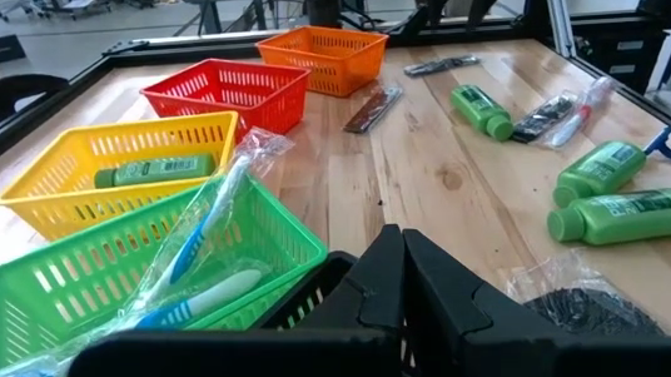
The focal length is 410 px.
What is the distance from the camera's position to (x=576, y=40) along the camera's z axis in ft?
2.700

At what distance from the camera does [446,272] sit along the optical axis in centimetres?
7.6

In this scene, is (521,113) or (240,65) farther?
(240,65)

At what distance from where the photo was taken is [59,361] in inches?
8.00

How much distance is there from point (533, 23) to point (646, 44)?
27.0 centimetres

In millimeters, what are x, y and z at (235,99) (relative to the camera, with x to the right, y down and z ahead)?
(-149, -134, 621)

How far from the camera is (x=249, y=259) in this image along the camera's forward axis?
1.103 feet

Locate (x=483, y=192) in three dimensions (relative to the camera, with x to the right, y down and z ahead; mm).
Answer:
(147, 4, 391)

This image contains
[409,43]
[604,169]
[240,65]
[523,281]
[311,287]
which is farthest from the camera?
[409,43]

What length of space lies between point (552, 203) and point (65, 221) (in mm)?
431

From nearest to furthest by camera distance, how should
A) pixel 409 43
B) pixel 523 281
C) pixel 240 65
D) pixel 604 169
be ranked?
pixel 523 281, pixel 604 169, pixel 240 65, pixel 409 43

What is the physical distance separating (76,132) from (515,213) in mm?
451

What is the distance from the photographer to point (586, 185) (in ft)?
1.129

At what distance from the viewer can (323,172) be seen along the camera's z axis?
1.490ft

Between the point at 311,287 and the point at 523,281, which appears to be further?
the point at 523,281

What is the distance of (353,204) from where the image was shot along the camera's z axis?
39.7 cm

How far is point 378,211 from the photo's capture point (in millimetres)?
384

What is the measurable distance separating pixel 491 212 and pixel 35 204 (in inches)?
15.16

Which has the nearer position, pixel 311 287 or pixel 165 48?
pixel 311 287

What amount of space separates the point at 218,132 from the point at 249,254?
0.171 metres

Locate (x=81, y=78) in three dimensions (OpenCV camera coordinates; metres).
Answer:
(-0.460, -0.201, 0.762)

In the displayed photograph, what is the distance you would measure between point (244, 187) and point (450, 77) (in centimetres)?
46.8

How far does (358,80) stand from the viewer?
638mm
